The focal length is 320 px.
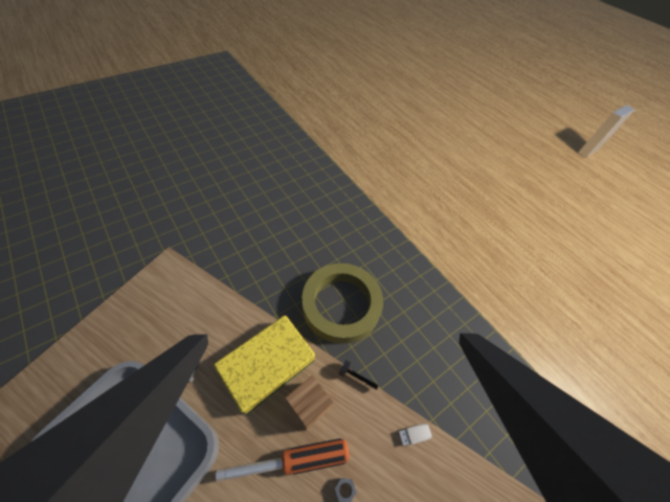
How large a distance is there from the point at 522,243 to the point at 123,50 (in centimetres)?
263.3

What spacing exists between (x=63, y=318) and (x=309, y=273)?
322 mm

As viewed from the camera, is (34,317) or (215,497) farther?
(34,317)

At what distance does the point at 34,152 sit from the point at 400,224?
1.181 meters

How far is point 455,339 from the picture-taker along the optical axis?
43.0cm

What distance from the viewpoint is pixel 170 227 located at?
1.643ft

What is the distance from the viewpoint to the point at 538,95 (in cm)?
210.9

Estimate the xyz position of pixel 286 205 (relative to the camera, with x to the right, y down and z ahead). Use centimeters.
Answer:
(-8.3, -7.7, 54.2)

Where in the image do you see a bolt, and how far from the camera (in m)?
(357, 375), 0.381 m

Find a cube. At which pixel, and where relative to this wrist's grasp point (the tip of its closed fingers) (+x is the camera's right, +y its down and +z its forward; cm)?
[309, 402], offset (-2.7, 13.0, 22.6)

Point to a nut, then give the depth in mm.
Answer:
(352, 489), 321 mm

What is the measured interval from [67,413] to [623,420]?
143.0 cm

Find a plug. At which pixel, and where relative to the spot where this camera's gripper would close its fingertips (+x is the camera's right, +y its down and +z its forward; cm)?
(415,434), offset (8.9, 17.2, 23.9)

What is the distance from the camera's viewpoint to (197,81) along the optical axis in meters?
0.735

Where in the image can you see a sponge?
[264,364]

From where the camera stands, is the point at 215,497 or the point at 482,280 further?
the point at 482,280

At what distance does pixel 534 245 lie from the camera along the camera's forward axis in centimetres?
139.6

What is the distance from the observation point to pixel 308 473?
33.5cm

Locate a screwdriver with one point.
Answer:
(294,460)

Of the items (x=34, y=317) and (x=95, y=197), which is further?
(x=95, y=197)

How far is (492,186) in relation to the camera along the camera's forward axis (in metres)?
1.587

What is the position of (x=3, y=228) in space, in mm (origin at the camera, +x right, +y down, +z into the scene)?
(-498, -34, 479)

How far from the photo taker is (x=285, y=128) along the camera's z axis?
66.0 centimetres
